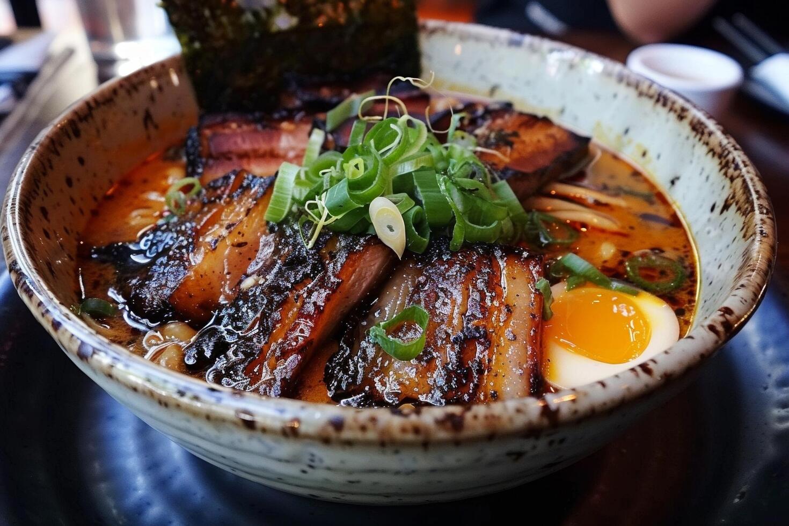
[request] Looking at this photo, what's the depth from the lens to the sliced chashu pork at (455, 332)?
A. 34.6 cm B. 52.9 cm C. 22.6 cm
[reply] C
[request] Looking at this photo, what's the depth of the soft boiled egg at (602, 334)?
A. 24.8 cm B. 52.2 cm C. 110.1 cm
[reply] A
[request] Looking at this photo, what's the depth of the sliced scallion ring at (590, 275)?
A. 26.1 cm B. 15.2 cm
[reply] A
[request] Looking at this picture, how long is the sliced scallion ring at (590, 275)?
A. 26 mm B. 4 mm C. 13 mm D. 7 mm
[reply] A
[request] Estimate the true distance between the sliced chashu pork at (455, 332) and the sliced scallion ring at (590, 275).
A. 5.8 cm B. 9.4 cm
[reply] A
